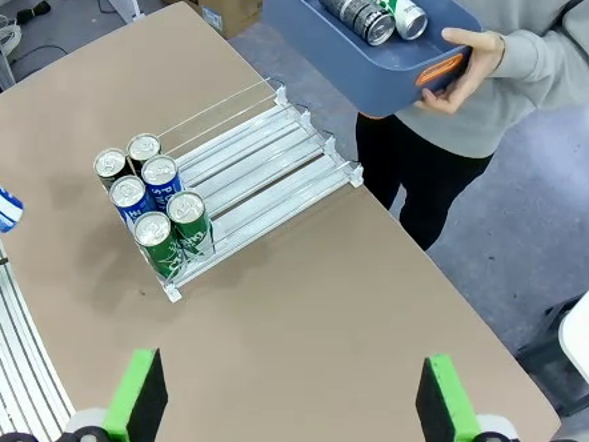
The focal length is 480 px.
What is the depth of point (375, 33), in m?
0.605
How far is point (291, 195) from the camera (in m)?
0.802
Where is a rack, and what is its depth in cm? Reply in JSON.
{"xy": [267, 168], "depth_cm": 82.6}
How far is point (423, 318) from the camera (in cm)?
71.0
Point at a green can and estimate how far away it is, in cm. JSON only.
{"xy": [157, 244], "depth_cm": 61.6}
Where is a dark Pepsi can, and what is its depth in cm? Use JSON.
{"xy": [160, 177], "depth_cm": 65.7}
